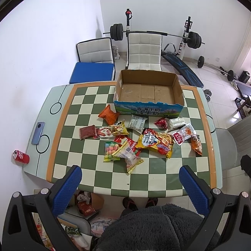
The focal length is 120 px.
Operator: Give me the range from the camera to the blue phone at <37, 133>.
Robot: 63.0 cm
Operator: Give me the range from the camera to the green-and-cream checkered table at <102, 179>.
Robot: 50.0 cm
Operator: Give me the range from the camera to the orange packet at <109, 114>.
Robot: 62.2 cm
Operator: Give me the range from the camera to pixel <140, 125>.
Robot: 59.6 cm
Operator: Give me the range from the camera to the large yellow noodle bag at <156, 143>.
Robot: 52.8 cm
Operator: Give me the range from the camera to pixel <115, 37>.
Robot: 155.5 cm
